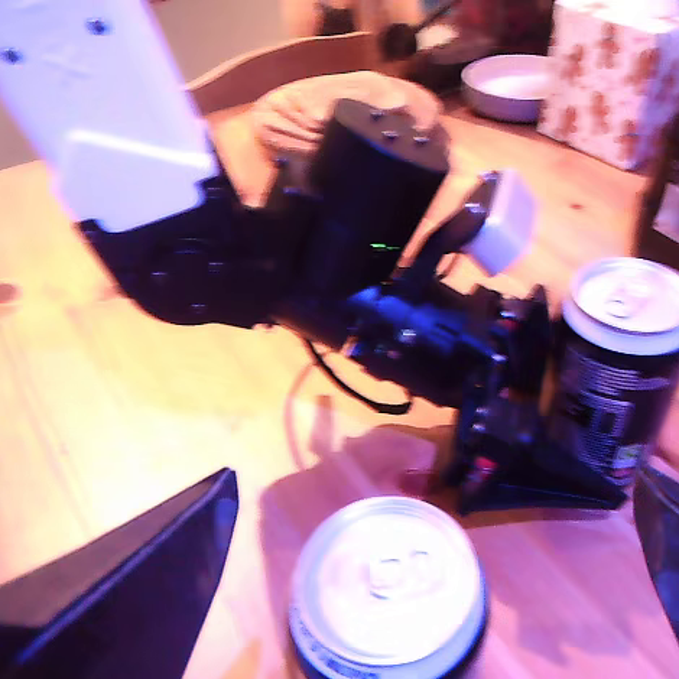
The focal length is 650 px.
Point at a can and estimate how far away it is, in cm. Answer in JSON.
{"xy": [389, 588], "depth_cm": 19.7}
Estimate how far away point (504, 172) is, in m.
0.30
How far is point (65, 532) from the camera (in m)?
0.34
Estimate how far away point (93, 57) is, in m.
0.21
